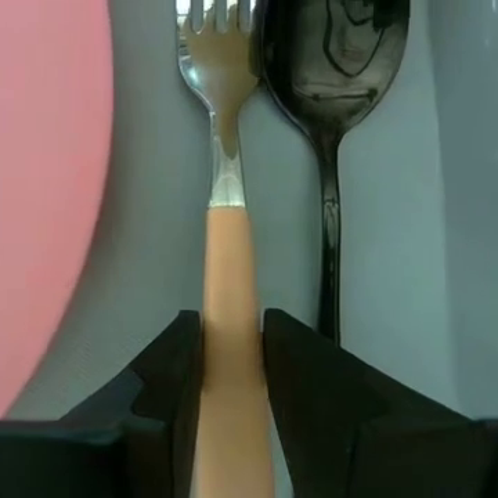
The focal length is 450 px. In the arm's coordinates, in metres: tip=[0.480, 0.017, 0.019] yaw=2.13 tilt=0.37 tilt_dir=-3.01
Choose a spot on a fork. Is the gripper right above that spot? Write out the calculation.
Fork: pixel (226, 223)
Where the gripper would land: (225, 331)
Offset right in the image ≈ 0.000 m
Offset up in the image ≈ 0.027 m
Image right, in the arm's axes = (cos(yaw), sin(yaw)) = (cos(2.13), sin(2.13)) = (-0.531, 0.848)
Image up, in the arm's axes = (-sin(yaw), cos(yaw)) = (-0.848, -0.531)
Move = offset right · image right + offset up · image up = 0.000 · (-0.531, 0.848) + 0.027 · (-0.848, -0.531) = (-0.023, -0.014) m
New position = tip + move = (0.480, 0.017) + (-0.023, -0.014) = (0.457, 0.003) m
Distance to move = √((-0.023)² + (-0.014)²) = 0.027 m
Lined up (within 0.02 m)? 0.027 ≥ 0.02, so no
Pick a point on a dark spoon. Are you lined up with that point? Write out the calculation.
Dark spoon: pixel (332, 83)
Where the gripper would land: (225, 331)
Offset right in the image ≈ 0.029 m
Offset up in the image ≈ 0.062 m
Image right, in the arm's axes = (cos(yaw), sin(yaw)) = (cos(2.13), sin(2.13)) = (-0.531, 0.848)
Image up, in the arm's axes = (-sin(yaw), cos(yaw)) = (-0.848, -0.531)
Move = offset right · image right + offset up · image up = 0.029 · (-0.531, 0.848) + 0.062 · (-0.848, -0.531) = (-0.068, -0.008) m
New position = tip + move = (0.480, 0.017) + (-0.068, -0.008) = (0.412, 0.009) m
Distance to move = √((-0.068)² + (-0.008)²) = 0.068 m
Lined up (within 0.02 m)? 0.068 ≥ 0.02, so no
